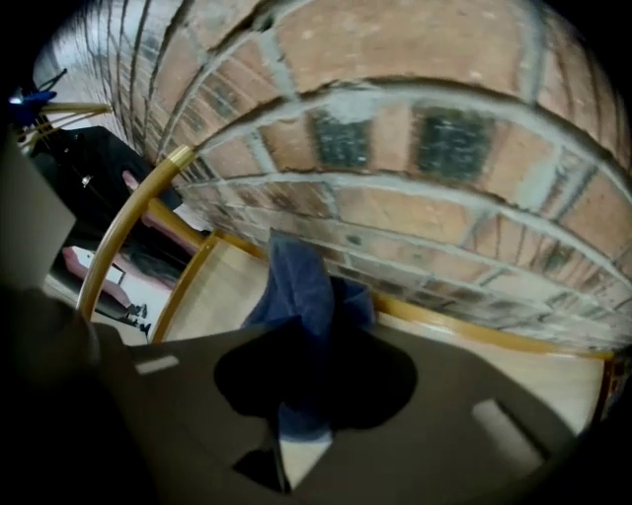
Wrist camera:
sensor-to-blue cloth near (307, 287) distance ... 10 centimeters
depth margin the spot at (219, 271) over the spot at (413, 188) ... 9 centimeters
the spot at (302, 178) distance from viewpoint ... 13 centimeters
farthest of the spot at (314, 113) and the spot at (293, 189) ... the spot at (293, 189)
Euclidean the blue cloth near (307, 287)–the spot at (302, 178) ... 10 centimeters
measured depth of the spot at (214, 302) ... 16 centimeters
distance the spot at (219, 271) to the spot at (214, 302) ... 4 centimeters
